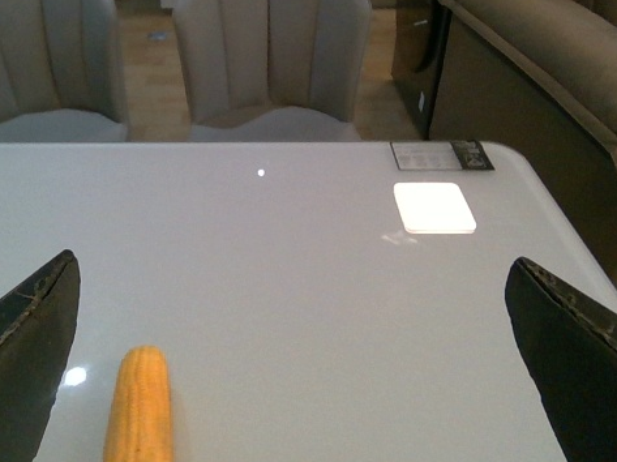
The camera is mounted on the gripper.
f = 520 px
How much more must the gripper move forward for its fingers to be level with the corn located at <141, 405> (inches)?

6.6 inches in the pointing direction.

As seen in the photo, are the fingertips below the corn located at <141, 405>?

No.

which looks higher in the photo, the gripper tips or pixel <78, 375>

In the photo, the gripper tips appear higher than pixel <78, 375>.

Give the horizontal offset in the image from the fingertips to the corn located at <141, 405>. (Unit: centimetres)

Just about 9.0 centimetres to the left.

